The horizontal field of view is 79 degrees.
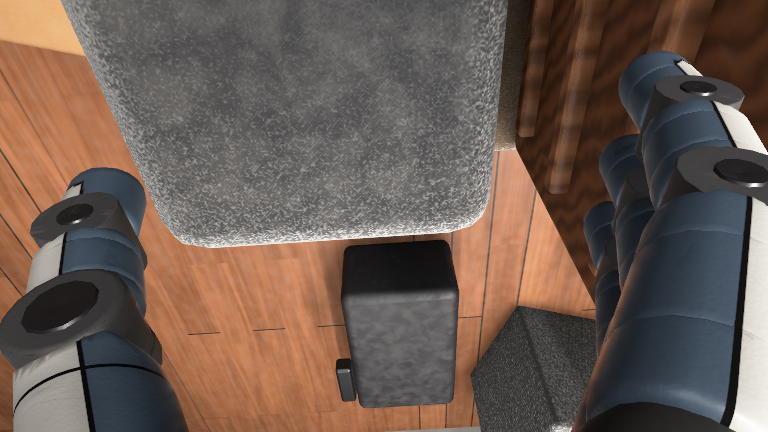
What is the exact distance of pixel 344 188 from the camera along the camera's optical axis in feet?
1.94

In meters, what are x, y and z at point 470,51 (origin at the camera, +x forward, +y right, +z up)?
(0.492, 0.092, 0.175)

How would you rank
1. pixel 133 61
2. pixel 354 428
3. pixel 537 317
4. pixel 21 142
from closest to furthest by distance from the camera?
pixel 133 61, pixel 21 142, pixel 537 317, pixel 354 428

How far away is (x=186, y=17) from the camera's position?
46.1 centimetres

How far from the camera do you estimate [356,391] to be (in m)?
1.55

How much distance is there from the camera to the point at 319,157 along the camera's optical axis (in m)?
0.56

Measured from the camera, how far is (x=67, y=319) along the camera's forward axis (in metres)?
0.08

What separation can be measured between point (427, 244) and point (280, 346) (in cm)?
81.2

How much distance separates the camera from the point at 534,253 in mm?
1624

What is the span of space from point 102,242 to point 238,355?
1997 millimetres

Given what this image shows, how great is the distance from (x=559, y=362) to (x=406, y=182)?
1289 millimetres

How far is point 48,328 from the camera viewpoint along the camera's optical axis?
0.266ft

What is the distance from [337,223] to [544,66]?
13.91 inches

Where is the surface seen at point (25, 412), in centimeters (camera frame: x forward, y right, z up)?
(7.1, -5.5, -3.0)

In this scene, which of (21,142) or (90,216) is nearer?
(90,216)

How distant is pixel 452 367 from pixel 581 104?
1.26m

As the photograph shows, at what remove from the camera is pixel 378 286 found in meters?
1.40

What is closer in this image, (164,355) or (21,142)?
(21,142)

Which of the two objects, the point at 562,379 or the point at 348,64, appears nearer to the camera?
the point at 348,64

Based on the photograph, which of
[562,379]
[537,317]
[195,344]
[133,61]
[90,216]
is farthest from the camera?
[195,344]

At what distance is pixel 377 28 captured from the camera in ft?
1.55

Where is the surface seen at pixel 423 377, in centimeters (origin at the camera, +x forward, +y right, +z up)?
(161.6, 13.8, -56.2)
